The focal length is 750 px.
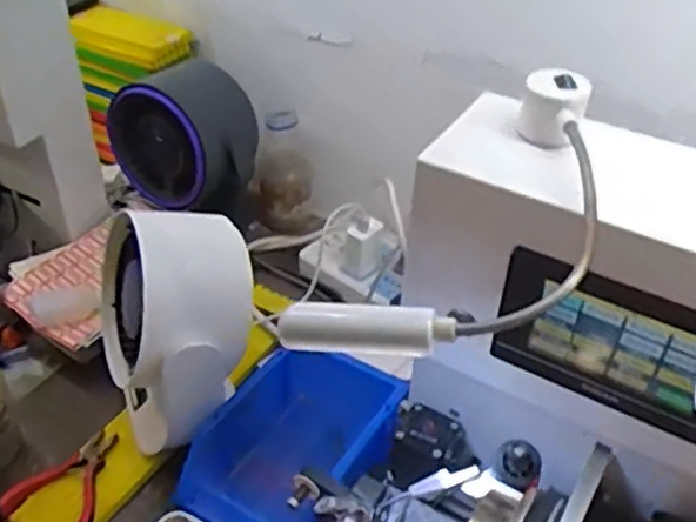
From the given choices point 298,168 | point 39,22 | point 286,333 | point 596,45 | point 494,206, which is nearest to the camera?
point 286,333

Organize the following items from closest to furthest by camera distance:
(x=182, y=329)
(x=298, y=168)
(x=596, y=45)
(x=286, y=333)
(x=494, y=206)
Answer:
(x=286, y=333) < (x=494, y=206) < (x=182, y=329) < (x=596, y=45) < (x=298, y=168)

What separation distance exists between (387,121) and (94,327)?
16.60 inches

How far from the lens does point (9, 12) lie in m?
0.746

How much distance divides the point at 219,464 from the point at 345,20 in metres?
0.499

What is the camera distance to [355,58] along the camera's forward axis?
0.868 m

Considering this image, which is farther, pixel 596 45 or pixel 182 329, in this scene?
pixel 596 45

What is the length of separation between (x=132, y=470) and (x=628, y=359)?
0.453 m

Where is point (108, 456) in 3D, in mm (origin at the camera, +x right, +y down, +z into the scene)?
(-218, 178, 673)

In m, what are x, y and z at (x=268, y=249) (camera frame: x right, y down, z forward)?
(-0.099, -0.014, 0.929)

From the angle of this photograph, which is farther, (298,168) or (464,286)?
(298,168)

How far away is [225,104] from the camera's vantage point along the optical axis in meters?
0.816

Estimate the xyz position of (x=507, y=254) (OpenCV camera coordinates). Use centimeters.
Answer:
(9.2, -0.4, 43.4)

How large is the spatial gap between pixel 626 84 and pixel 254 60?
42.4 cm

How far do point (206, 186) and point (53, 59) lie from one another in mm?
221

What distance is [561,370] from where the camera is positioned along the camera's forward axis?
457 mm

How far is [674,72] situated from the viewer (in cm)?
66.3

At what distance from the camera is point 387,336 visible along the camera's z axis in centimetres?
35.1

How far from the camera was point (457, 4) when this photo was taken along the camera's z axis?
2.642 feet

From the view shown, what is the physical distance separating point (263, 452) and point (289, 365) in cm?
8.7

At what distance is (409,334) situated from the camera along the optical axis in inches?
13.64

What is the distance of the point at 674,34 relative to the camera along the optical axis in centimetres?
65.8

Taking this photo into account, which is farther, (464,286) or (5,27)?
(5,27)
